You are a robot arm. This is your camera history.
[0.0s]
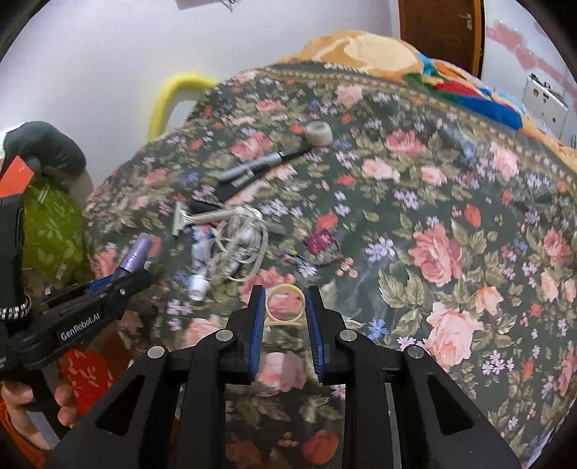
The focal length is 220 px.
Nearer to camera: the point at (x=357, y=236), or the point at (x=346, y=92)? The point at (x=357, y=236).
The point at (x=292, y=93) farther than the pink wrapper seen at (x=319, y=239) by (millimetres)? Approximately 180 millimetres.
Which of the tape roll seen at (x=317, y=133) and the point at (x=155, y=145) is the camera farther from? The point at (x=155, y=145).
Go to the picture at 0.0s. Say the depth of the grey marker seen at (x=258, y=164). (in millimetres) Approximately 271 millimetres.
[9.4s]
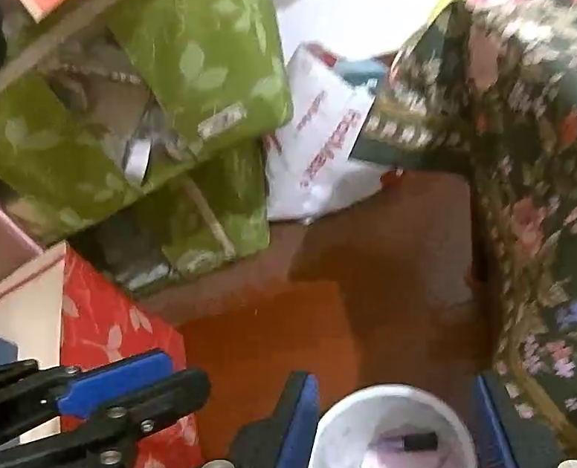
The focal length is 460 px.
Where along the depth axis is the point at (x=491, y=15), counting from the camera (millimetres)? Approximately 308 millimetres.
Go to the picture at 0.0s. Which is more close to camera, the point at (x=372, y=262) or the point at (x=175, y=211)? The point at (x=372, y=262).
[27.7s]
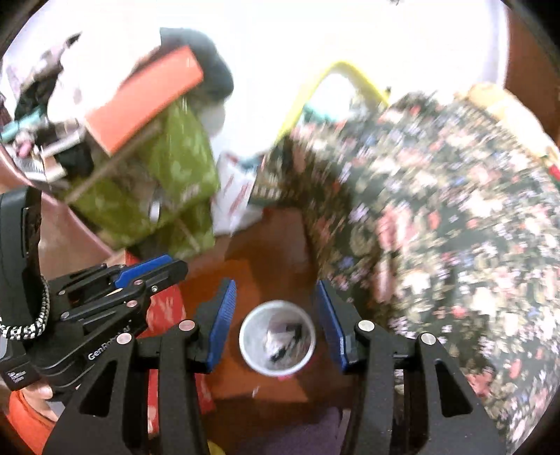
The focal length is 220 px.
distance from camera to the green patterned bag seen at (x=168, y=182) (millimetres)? Approximately 499 millimetres.
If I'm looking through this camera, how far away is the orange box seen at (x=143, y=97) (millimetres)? Approximately 297 millimetres.
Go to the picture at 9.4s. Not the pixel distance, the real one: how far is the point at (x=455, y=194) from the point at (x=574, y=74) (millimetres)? Approximately 600 millimetres.
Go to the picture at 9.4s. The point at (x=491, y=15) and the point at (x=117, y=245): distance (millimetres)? Approximately 758 millimetres.
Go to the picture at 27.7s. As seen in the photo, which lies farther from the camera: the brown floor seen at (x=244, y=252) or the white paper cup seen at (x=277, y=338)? The brown floor.
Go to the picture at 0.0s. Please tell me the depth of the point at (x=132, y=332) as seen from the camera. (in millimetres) Approximately 194 millimetres.
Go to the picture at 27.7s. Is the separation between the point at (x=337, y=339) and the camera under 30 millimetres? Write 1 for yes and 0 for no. 0
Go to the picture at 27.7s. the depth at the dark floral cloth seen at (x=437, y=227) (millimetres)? Approximately 242 millimetres.
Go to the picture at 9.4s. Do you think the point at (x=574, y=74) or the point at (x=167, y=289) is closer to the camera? The point at (x=574, y=74).
